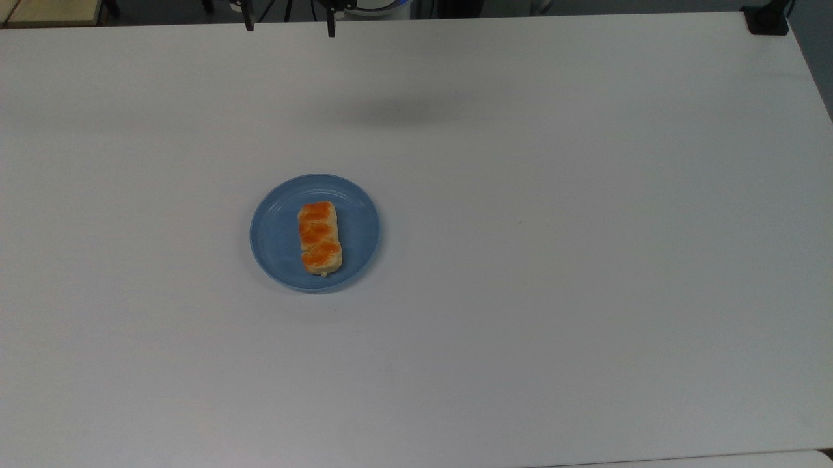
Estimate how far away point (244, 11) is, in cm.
63.5
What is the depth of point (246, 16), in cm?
64.3
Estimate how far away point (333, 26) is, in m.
0.658
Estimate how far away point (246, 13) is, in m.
0.639
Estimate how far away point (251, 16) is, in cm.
66.3
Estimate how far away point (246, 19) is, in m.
0.647
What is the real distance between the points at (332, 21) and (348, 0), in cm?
3.9
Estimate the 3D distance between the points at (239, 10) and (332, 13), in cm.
10.2
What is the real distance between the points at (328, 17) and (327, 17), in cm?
0.2
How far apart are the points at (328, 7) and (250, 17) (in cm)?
9.9
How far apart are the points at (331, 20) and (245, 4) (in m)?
0.094
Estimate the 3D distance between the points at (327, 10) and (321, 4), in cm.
1.0
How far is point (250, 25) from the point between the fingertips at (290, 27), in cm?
4.4
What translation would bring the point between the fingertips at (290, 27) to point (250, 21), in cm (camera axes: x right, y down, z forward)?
-4.3, -0.4, -1.0
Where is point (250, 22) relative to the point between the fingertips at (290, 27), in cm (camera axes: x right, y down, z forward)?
-4.4, -0.2, -1.0
